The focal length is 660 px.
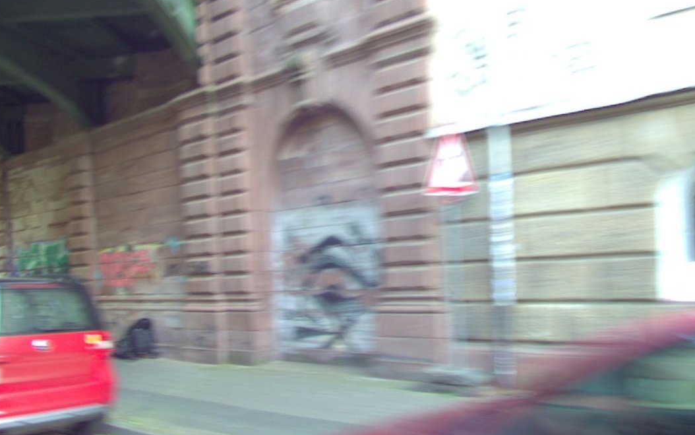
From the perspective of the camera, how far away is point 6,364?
5.44 metres

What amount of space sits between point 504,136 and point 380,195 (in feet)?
7.13

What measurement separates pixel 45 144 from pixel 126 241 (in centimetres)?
555

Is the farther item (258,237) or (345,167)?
(258,237)

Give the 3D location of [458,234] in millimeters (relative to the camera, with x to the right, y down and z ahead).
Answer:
(1259, 190, 7475)

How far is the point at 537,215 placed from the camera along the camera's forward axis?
288 inches

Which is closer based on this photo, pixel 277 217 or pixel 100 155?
pixel 277 217

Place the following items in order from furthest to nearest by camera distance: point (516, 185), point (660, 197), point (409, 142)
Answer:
1. point (409, 142)
2. point (516, 185)
3. point (660, 197)

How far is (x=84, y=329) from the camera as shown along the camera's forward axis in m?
6.12

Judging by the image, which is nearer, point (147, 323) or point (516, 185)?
point (516, 185)

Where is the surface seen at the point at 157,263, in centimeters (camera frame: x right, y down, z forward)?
(-345, 81, 1191)

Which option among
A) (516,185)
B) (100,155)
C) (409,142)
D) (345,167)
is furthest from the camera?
(100,155)

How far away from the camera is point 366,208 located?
932cm

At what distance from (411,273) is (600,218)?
7.58ft

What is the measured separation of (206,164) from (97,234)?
13.2 ft

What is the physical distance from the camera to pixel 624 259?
667 cm

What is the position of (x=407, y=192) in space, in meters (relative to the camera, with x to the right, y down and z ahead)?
(0.75, -0.29, 8.19)

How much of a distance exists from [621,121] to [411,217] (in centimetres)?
259

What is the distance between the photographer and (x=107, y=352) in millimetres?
6376

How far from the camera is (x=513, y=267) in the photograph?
7395mm

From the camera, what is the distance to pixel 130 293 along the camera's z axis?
12.3 meters

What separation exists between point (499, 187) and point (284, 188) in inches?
158

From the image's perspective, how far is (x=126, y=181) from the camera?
12588 mm
